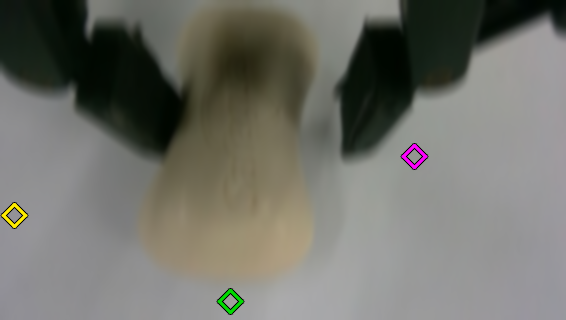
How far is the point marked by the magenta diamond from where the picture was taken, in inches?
4.7
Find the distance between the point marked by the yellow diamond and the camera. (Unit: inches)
4.3
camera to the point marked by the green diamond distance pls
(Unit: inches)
4.0
